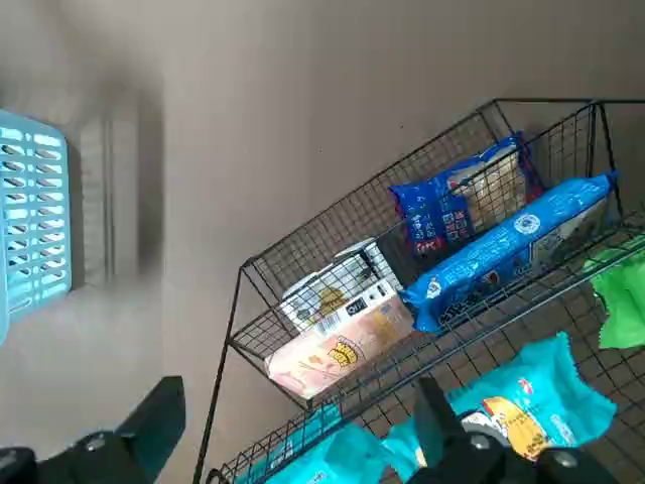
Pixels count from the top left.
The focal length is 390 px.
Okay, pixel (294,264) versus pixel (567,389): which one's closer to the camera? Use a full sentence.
Comparing pixel (294,264) and pixel (567,389), the smaller distance from the camera belongs to pixel (567,389).
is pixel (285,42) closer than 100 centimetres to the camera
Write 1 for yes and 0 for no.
1
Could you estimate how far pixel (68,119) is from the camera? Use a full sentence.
Pixel (68,119) sits 56.4 centimetres from the camera.
